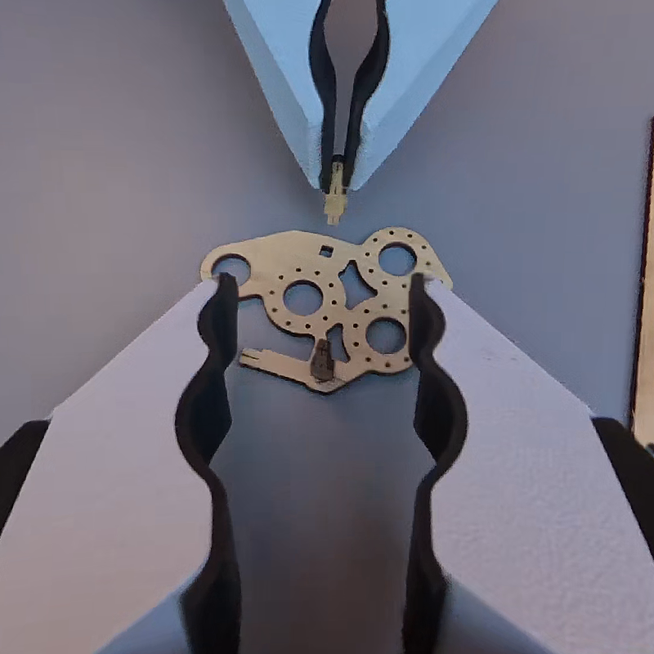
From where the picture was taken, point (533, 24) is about 8 in away.
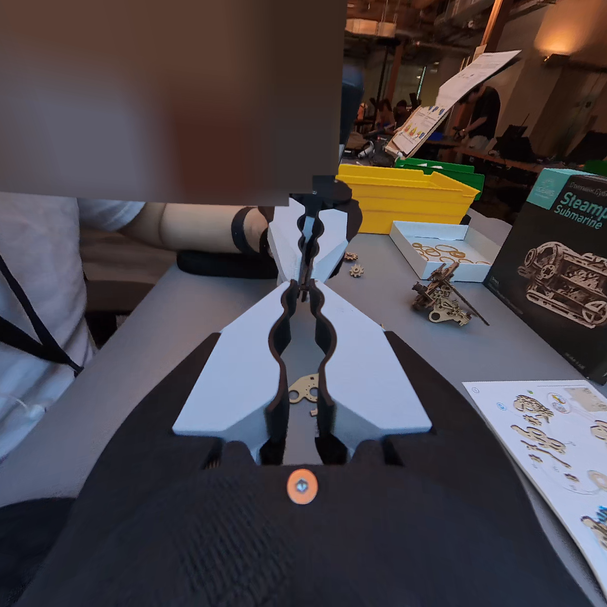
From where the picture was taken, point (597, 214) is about 11 in away.
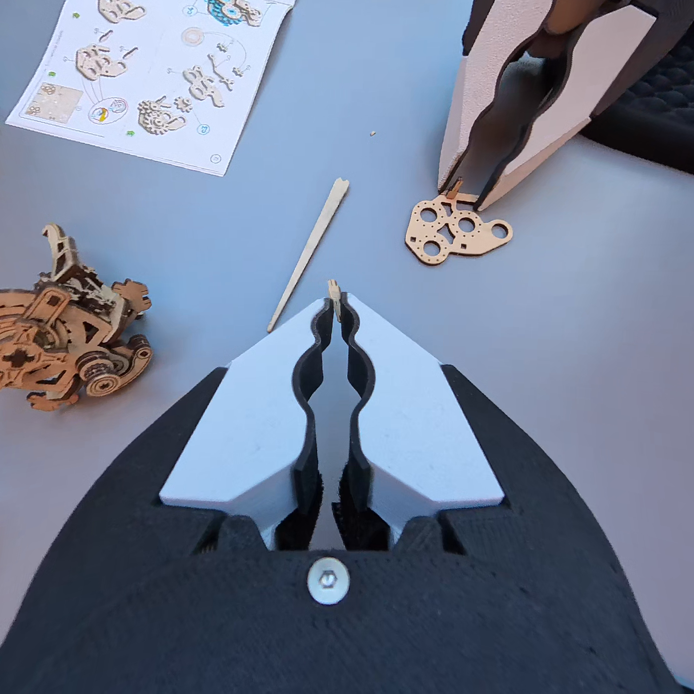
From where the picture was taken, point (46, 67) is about 9 in away.
